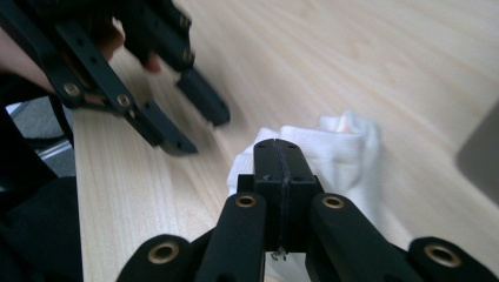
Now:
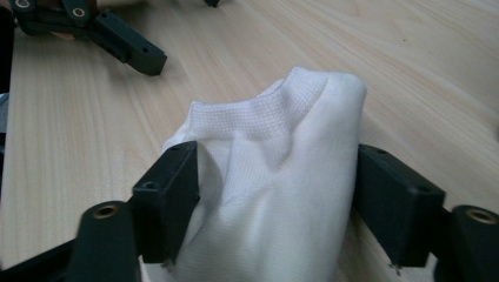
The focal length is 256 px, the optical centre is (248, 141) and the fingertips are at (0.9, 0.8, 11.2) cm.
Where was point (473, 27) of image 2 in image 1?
[445, 74]
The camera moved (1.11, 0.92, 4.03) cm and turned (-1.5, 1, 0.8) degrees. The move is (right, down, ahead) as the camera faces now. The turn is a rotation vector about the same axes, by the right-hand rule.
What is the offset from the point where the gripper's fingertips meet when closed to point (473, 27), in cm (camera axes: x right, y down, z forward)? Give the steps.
Match in image 1: (445, 74)
Lens distortion: small
Corrected for the turn = (445, 74) rotated by (1.5, -1, -0.8) degrees = (438, 65)
Parallax in y = 65 - 27 = 38 px
Pixels from centre = 65 - 141 = -76 px
Depth = (focal length * move down - pixels from centre * move ahead) / parallax = (256 * 0.92 - (-76) * 4.03) / 38 = (235.52 - (-306.28)) / 38 = 541.8 / 38 = 14.3 cm
Right of the camera = (x - centre x) * depth / focal length = (473 - 248) * 14.3 / 256 = 12.6 cm
Down from the camera = (y - centre y) * depth / focal length = (27 - 141) * 14.3 / 256 = -6.4 cm
From the fingertips = (right, down, depth) - fingertips = (12.6, -6.4, 14.3) - (0.9, 0.8, 11.2) = (11.7, -7.2, 3.1) cm
Between the fingers? no
